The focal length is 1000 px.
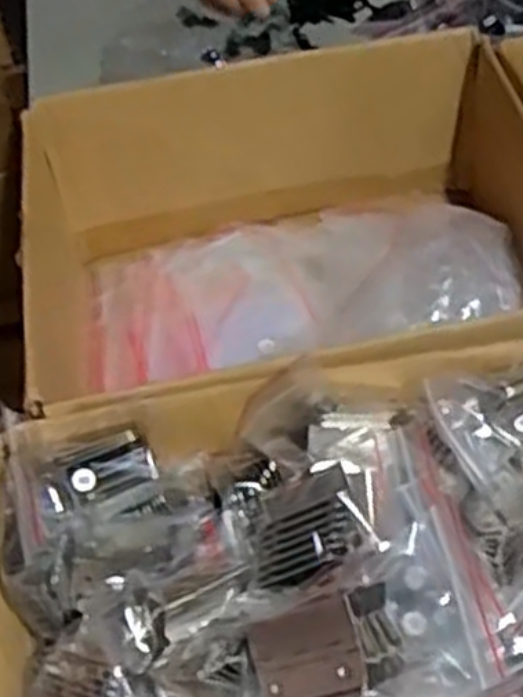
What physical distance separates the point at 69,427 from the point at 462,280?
0.253 metres

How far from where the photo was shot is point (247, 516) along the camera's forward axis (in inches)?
17.96

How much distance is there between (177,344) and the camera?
63.7 centimetres

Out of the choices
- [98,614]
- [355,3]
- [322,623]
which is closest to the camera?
[322,623]

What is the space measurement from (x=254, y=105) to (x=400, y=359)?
25.4 cm

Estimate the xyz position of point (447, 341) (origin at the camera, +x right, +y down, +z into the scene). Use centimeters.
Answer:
(9.5, -0.4, 50.4)

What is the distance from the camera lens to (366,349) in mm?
505

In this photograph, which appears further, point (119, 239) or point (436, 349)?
point (119, 239)

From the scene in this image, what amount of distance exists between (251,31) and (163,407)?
474 mm

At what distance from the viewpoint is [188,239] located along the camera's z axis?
0.723m

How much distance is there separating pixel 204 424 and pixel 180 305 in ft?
0.559

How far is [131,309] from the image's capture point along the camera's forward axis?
26.58 inches

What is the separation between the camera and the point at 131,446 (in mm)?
484

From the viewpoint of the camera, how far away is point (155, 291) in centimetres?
68.6

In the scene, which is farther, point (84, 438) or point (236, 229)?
point (236, 229)

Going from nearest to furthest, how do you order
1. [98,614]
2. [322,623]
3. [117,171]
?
[322,623] < [98,614] < [117,171]

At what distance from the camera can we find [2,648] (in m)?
0.447

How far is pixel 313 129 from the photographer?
69.1cm

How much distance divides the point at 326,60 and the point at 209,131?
0.306 ft

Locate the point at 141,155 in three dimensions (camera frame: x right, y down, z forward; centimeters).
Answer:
(-8.1, -13.2, 69.3)

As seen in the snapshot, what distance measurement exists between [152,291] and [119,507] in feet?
0.754

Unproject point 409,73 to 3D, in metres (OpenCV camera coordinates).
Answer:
(0.099, -0.184, 0.665)
